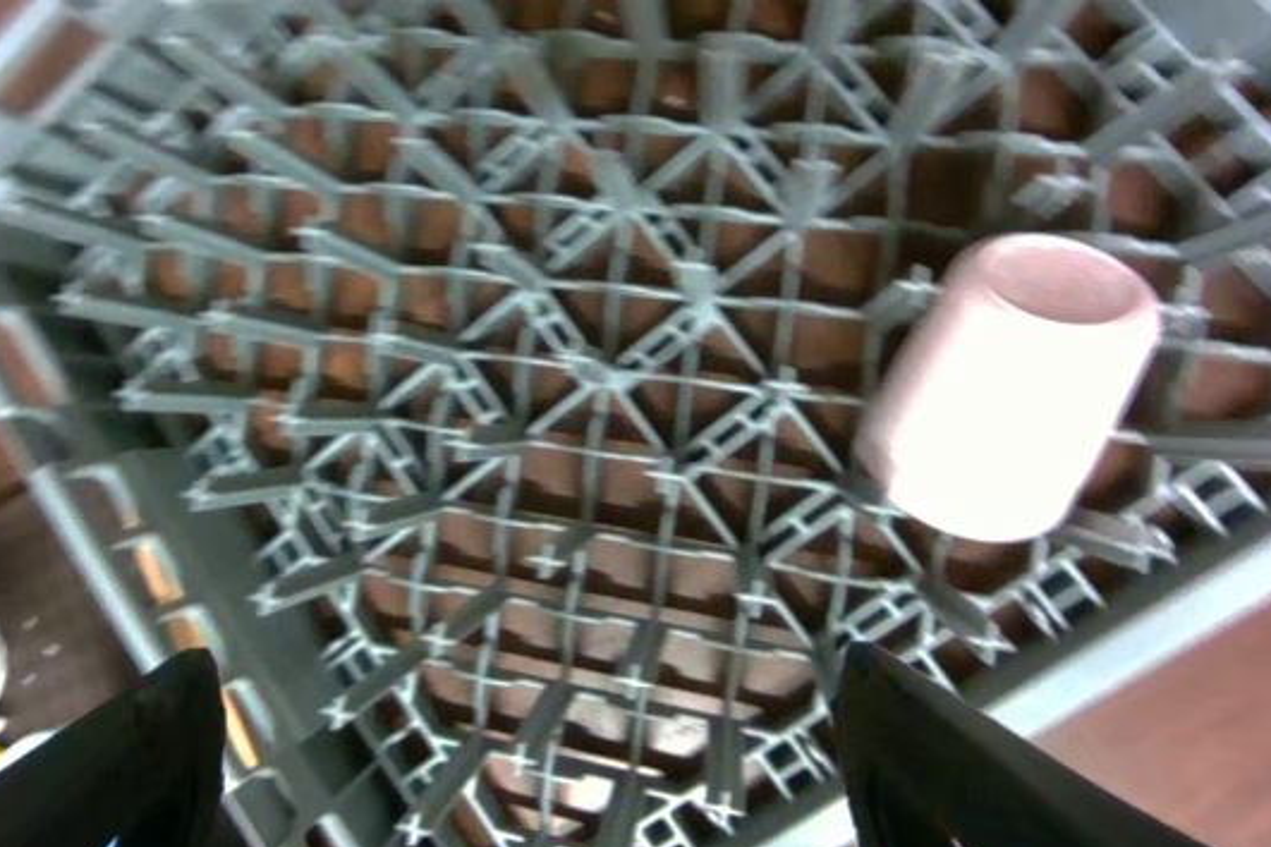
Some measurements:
The camera sees the grey rack at a depth of 367 mm.
A gripper closing on the pink cup needs an opening of about 70 mm.
The object referred to as the pink cup is roughly 102 mm long.
In camera coordinates, the pink cup has a depth of 241 mm.
